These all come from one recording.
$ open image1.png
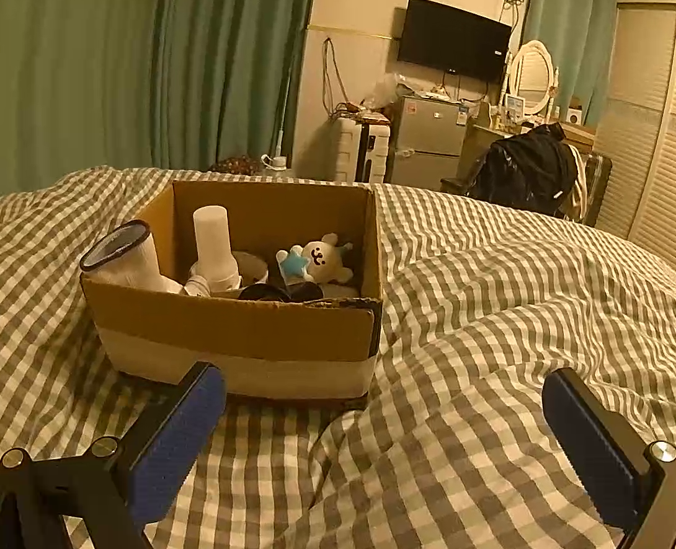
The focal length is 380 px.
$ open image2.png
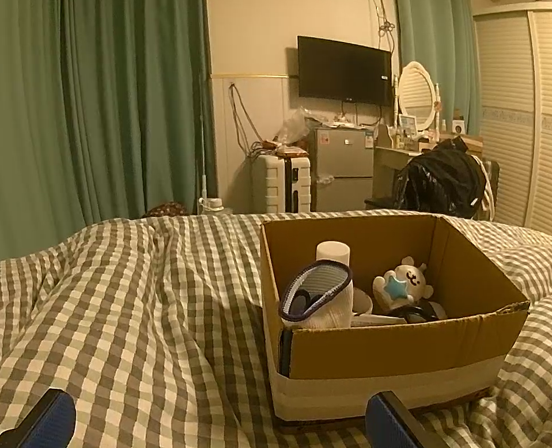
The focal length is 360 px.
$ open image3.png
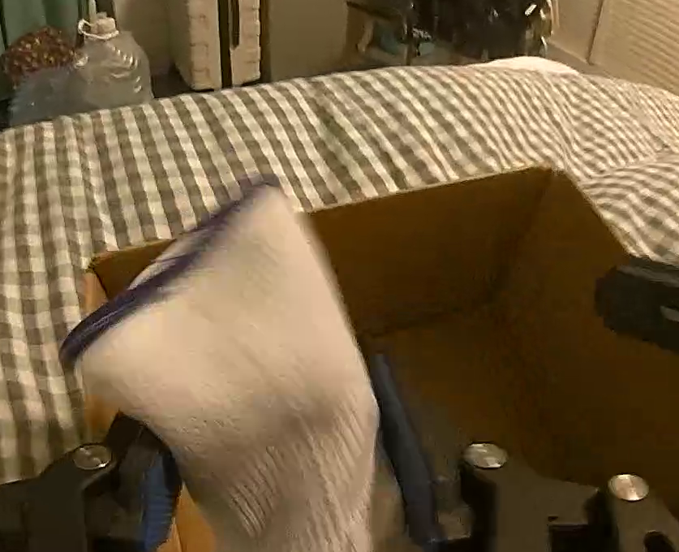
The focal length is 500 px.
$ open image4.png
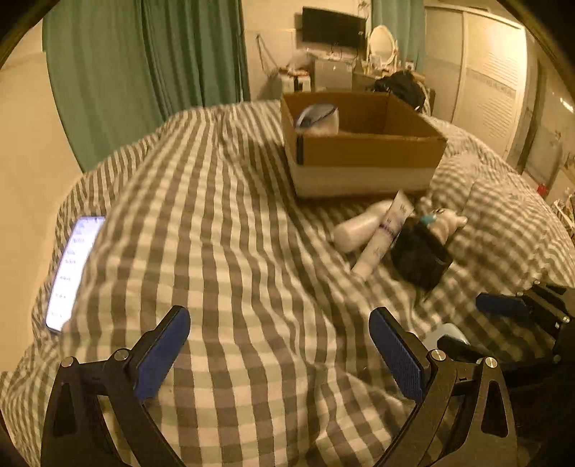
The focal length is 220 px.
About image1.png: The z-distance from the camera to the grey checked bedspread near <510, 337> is 28 centimeters.
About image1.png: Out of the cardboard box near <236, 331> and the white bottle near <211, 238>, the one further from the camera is the white bottle.
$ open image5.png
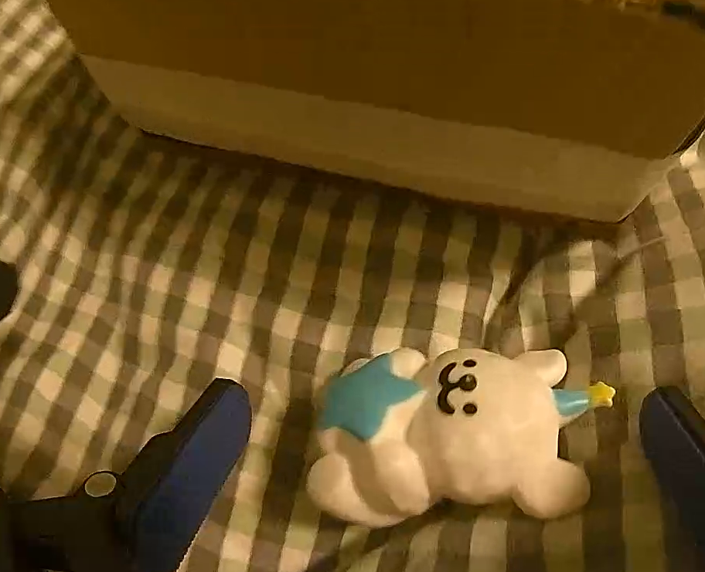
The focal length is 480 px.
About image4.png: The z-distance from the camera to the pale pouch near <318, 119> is 21 centimeters.
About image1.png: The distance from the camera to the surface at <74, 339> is 27 centimeters.
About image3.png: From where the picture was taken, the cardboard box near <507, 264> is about 27 centimeters away.
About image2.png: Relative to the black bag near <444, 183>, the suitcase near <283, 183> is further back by 55 centimeters.
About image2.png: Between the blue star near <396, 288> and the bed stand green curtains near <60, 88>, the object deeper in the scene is the bed stand green curtains.
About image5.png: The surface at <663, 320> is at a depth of 11 centimeters.
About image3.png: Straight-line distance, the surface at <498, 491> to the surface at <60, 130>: 40 centimeters.
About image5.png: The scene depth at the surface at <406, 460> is 10 centimeters.
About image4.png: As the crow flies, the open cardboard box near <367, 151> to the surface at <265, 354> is 23 centimeters.
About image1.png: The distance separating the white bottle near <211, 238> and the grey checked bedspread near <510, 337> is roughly 27 centimeters.
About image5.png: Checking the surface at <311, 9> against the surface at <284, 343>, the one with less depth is the surface at <311, 9>.
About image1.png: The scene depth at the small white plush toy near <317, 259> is 37 centimeters.
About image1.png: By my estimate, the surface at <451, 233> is 54 centimeters from the camera.
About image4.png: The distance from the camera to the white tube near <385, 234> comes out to 22 centimeters.
